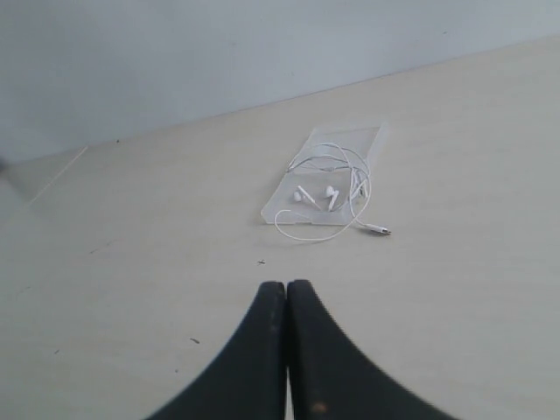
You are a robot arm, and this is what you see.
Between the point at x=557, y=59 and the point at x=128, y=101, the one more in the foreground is the point at x=557, y=59.
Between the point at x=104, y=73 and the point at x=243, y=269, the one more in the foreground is the point at x=243, y=269.
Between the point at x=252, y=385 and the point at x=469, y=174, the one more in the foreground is the point at x=252, y=385.
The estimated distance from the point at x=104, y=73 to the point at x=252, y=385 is 92.4 centimetres.
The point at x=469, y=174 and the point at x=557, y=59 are 22.5 centimetres apart.
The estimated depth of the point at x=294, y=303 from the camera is 10.1 centimetres.
